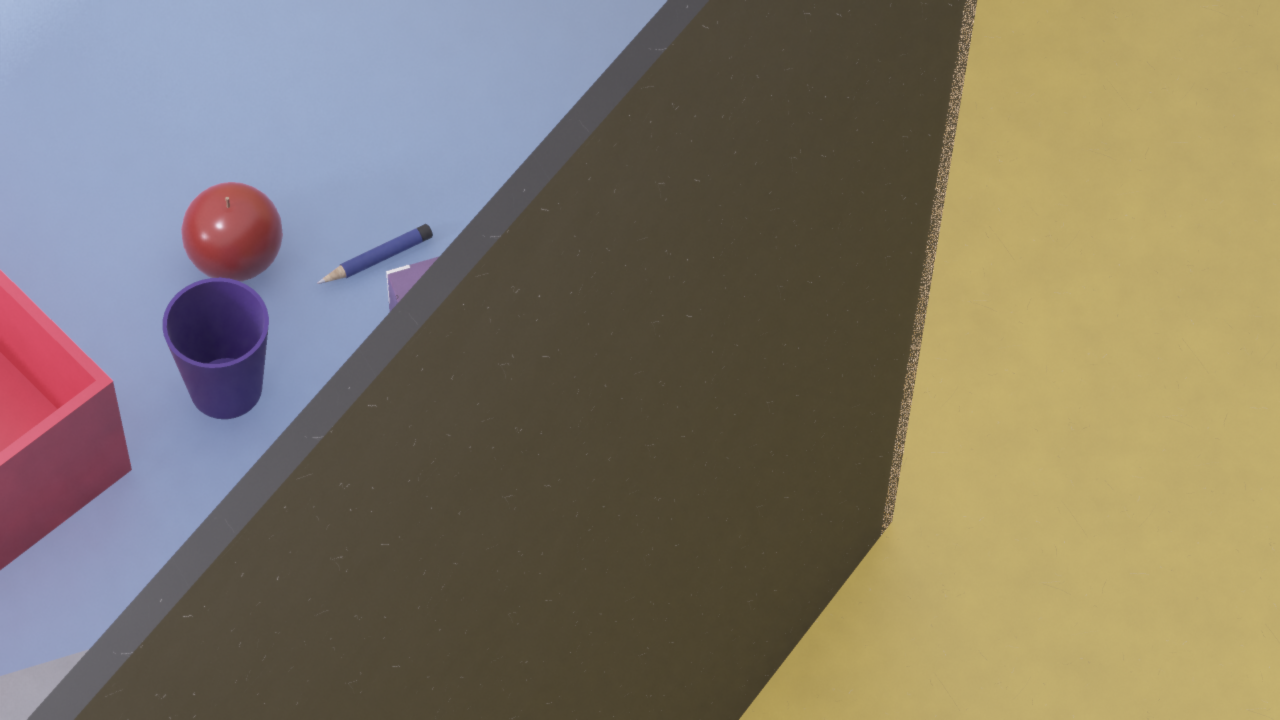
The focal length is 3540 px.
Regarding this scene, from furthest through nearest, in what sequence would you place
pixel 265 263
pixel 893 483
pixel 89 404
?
pixel 893 483 → pixel 265 263 → pixel 89 404

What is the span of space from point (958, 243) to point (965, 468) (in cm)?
25.2

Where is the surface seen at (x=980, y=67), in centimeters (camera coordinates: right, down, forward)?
(34.2, -29.4, 355.9)

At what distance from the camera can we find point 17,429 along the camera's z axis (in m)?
2.474

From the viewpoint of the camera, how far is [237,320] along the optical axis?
247.0 cm

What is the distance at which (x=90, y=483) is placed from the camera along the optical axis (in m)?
2.431

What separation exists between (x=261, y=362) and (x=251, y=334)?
0.036 metres

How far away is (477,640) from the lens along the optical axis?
7.830ft

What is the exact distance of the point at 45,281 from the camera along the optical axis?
254.1 cm

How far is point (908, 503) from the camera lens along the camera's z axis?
3296 mm

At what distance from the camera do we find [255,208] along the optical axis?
2.502 m

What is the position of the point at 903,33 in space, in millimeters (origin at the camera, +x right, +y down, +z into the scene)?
(185, -229, 2490)

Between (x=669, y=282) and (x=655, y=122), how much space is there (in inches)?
8.31

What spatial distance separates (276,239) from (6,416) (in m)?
0.226

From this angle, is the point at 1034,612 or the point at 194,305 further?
the point at 1034,612

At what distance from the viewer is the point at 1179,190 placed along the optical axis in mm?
3485

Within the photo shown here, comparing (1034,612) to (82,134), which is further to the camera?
(1034,612)
